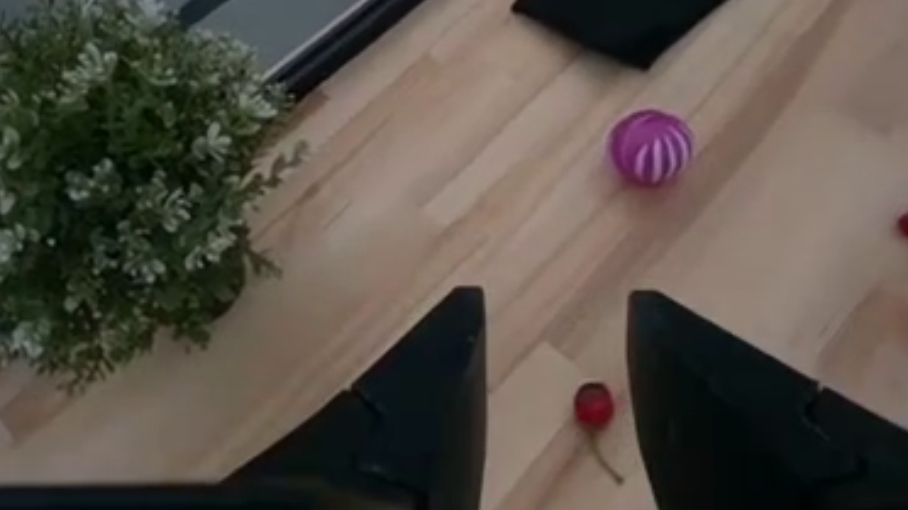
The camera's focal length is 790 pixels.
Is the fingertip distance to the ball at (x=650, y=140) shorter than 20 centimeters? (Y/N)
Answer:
N
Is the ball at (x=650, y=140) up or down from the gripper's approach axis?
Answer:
down
